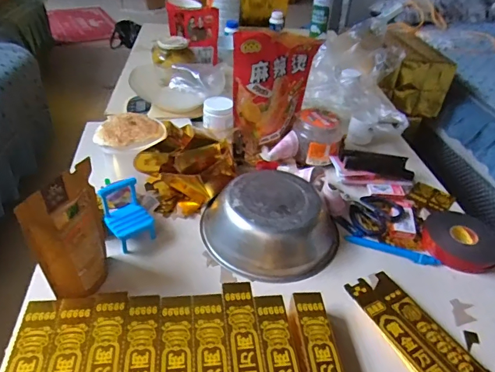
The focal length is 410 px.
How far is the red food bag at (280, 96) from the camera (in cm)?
88.1
